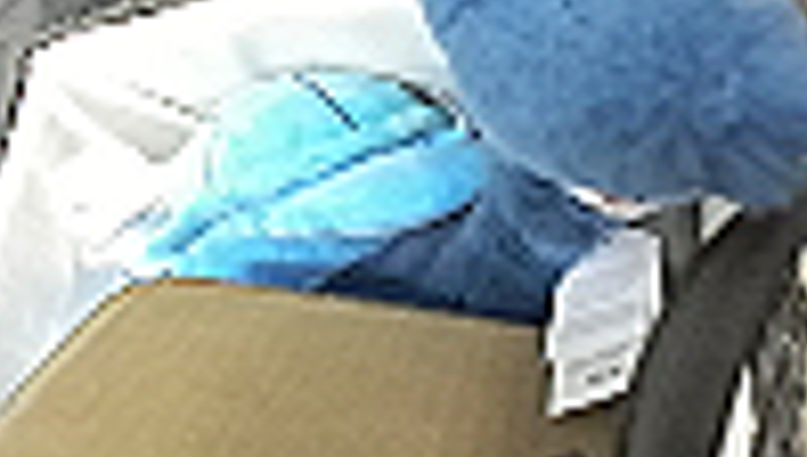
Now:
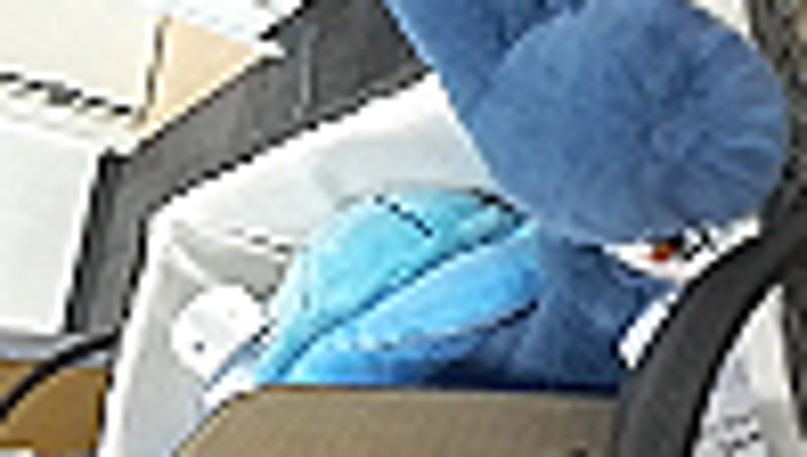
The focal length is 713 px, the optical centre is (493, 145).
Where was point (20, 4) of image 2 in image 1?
out of view
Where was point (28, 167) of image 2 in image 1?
out of view
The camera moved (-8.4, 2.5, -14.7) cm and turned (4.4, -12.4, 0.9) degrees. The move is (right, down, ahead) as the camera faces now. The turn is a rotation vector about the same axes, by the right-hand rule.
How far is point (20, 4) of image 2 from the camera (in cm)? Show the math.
In image 1: out of view, so can't triangulate
Estimated depth ≈ 289.4 cm
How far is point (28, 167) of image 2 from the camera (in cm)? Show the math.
In image 1: out of view, so can't triangulate
Estimated depth ≈ 285.4 cm
